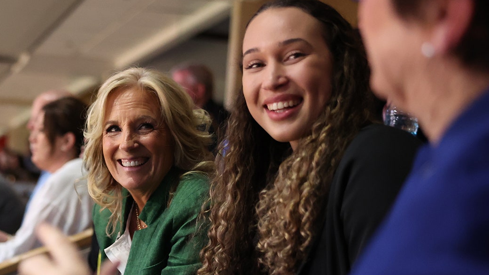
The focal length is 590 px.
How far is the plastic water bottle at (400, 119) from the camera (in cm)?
170.0
